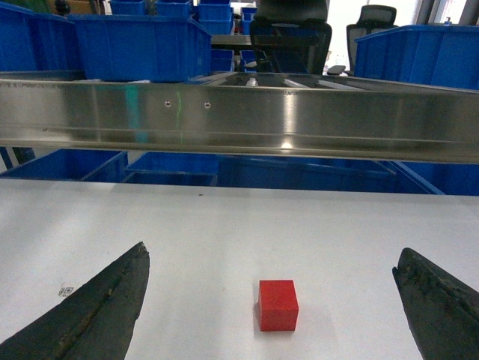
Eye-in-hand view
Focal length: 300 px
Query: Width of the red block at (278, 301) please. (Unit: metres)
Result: I'd put it at 0.035 m.
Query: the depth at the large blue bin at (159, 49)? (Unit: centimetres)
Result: Somewhere near 84.3 cm.
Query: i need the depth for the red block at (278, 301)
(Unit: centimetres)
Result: 28.3 cm.
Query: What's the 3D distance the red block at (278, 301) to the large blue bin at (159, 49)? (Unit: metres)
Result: I get 0.800 m.
